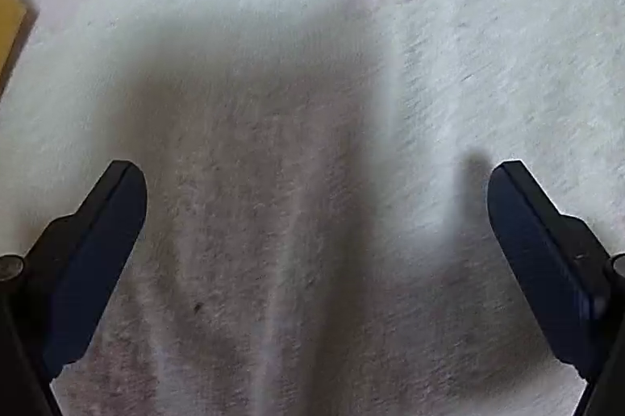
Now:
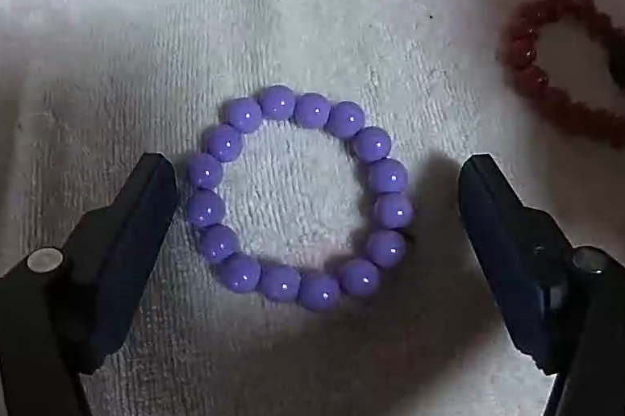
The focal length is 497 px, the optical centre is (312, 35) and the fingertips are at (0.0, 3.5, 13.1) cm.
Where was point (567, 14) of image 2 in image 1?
out of view
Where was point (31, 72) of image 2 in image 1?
[416, 11]
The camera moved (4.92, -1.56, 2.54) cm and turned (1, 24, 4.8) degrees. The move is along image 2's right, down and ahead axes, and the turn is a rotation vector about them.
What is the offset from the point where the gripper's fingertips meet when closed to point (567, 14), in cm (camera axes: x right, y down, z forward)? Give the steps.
Match in image 1: out of view, so can't triangulate
Depth ≈ 16.3 cm
Right of the camera ≈ 9.2 cm
Down from the camera ≈ -0.7 cm
Offset = (right, down, depth) - fingertips = (9.2, -0.7, 16.3) - (0.0, 3.5, 13.1) = (9.2, -4.2, 3.2) cm
Between the fingers? no
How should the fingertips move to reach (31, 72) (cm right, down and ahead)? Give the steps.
Match in image 1: (416, 11)
Lens distortion: too large to triangulate
Depth ≈ 13.1 cm
Right of the camera ≈ -8.4 cm
Down from the camera ≈ 1.1 cm
Offset = (right, down, depth) - fingertips = (-8.4, 1.1, 13.1) - (0.0, 3.5, 13.1) = (-8.4, -2.4, 0.0) cm
Between the fingers? no
